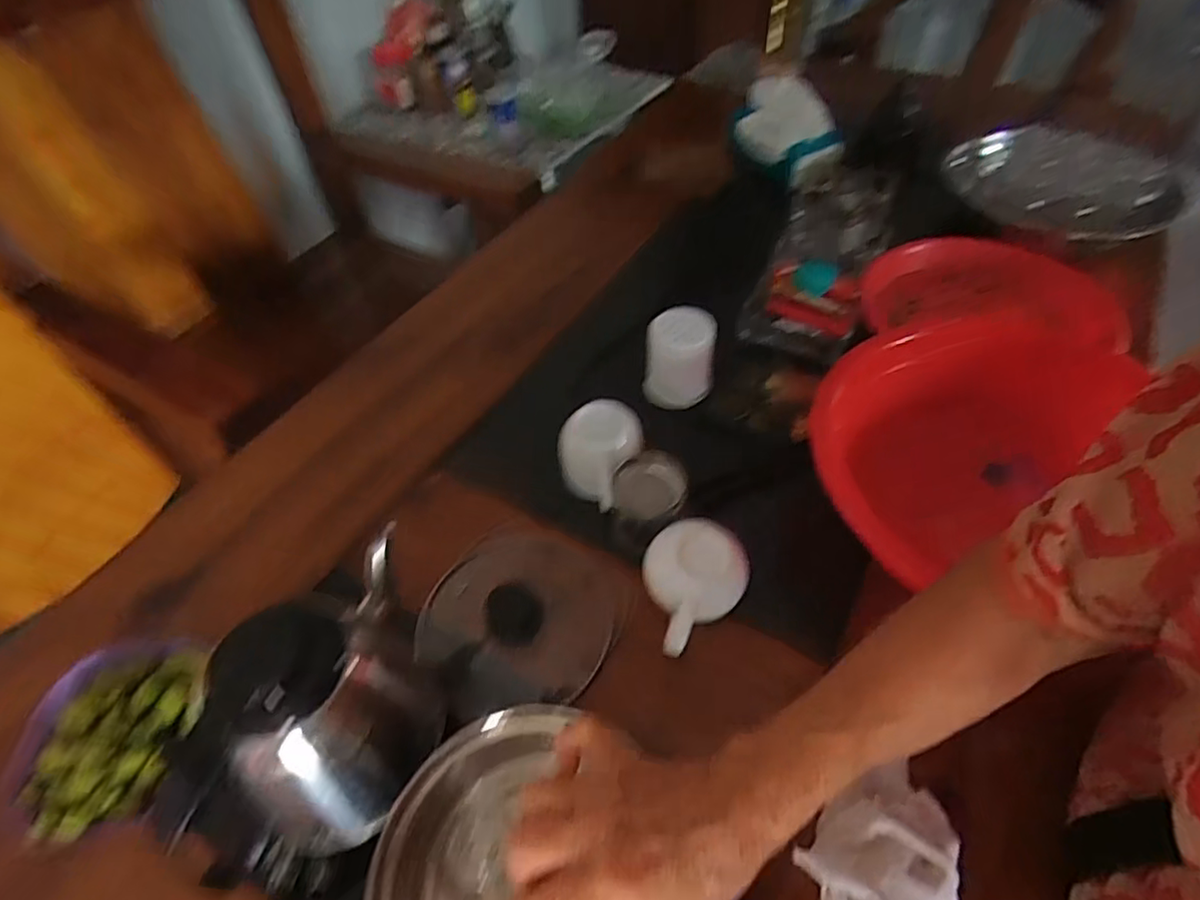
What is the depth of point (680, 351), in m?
0.609
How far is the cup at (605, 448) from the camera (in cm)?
57.3
